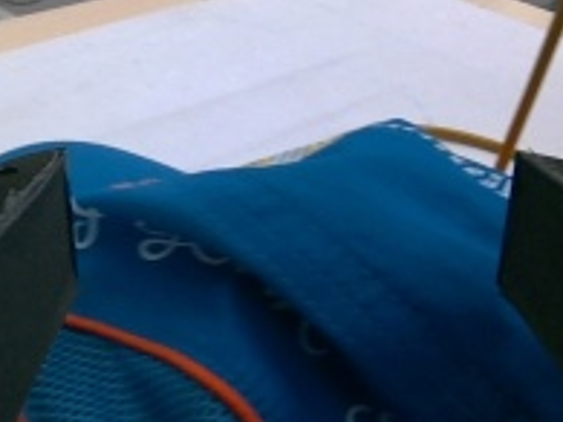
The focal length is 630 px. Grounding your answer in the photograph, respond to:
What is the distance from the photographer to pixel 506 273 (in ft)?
0.336

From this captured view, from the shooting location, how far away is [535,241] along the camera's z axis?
0.313 ft

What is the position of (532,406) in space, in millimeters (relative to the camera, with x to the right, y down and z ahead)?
(39, 30, 103)

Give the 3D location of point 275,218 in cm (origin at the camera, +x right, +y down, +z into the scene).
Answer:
(-0.1, 0.1, 11.9)

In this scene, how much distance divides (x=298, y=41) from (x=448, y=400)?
33.4cm

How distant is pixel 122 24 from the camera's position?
0.398 metres

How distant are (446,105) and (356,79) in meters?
0.055

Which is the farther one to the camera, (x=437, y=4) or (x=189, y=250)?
(x=437, y=4)

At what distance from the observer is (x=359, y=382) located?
0.115m

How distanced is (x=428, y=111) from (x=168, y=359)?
28.4 cm

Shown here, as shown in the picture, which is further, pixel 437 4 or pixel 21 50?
pixel 437 4

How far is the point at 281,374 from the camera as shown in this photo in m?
0.113

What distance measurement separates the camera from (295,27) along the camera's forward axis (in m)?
0.434

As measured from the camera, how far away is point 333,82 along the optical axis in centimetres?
37.6

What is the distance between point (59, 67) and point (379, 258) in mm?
281

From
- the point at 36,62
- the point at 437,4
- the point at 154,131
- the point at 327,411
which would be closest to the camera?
the point at 327,411

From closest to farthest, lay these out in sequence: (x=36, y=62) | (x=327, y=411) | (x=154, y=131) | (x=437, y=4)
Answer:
(x=327, y=411) < (x=154, y=131) < (x=36, y=62) < (x=437, y=4)

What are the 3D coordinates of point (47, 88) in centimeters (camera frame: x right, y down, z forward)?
(-12.6, -6.6, 32.3)

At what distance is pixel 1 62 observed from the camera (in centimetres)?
33.8

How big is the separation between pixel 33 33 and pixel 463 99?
272 mm

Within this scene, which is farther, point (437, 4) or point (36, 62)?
point (437, 4)

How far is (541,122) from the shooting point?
0.372 metres

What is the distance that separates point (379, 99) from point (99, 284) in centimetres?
27.2
